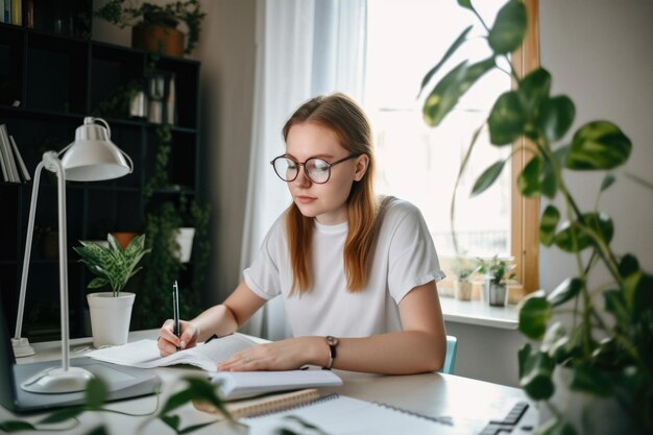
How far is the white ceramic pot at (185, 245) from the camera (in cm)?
329.3
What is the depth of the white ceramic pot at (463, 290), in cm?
287.5
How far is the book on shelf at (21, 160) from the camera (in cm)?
277.3
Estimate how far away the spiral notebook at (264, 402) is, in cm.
104.4
